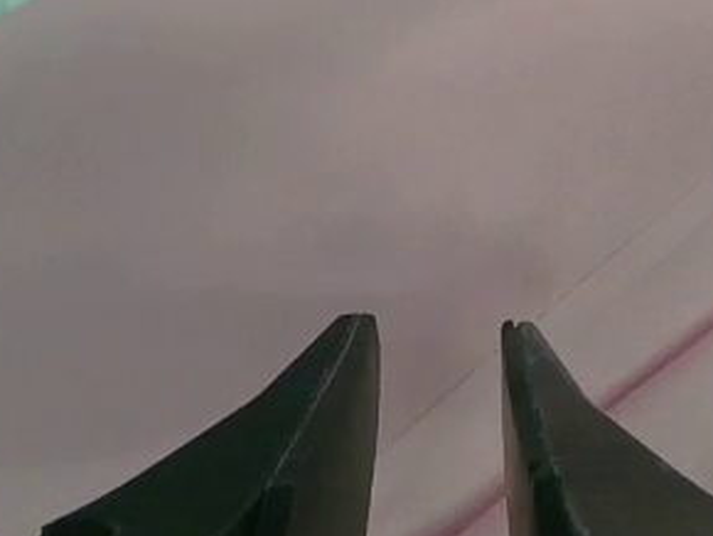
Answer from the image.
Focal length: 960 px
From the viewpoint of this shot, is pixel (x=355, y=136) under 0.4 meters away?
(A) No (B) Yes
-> (B)
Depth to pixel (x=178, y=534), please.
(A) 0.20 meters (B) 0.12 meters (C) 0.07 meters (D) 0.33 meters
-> (C)
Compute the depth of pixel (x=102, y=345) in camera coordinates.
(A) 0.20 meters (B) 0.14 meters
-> (A)
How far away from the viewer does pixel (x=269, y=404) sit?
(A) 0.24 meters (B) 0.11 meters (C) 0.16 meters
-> (B)
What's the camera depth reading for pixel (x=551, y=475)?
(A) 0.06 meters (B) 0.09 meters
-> (B)
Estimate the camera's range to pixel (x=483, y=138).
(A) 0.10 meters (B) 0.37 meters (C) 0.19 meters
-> (C)
